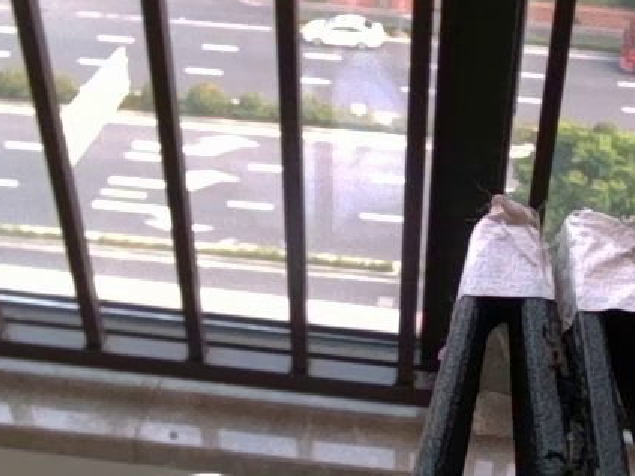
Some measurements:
What's the z-distance of the spot at (x=11, y=222) from the camera (centimetres)? Round it. Reply in plain English.
The spot at (x=11, y=222) appears at a camera distance of 123 centimeters.
Tell me the distance from the camera to the spot at (x=189, y=302). Use centimetres. Round it. Reply in plain English.
The z-distance from the camera to the spot at (x=189, y=302) is 117 centimeters.
What's the distance to the spot at (x=512, y=156) from the camera position (centimetres)? Round it. Reply in plain English.
The spot at (x=512, y=156) has a depth from the camera of 103 centimeters.
Straight-line distance, the spot at (x=383, y=200) to the spot at (x=512, y=156) (centimetres)? Round it. Reply in plain English.
A string stretched from the spot at (x=383, y=200) to the spot at (x=512, y=156) would measure 15 centimeters.
The spot at (x=174, y=167) is how far from the camera (centimetres)? Round it. Reply in plain English.
Relative to the camera, the spot at (x=174, y=167) sits at a depth of 107 centimeters.
Depth of the spot at (x=379, y=158) from the viewer (centimetres)? Round it. Reply in plain English.
Relative to the camera, the spot at (x=379, y=158) sits at a depth of 106 centimeters.
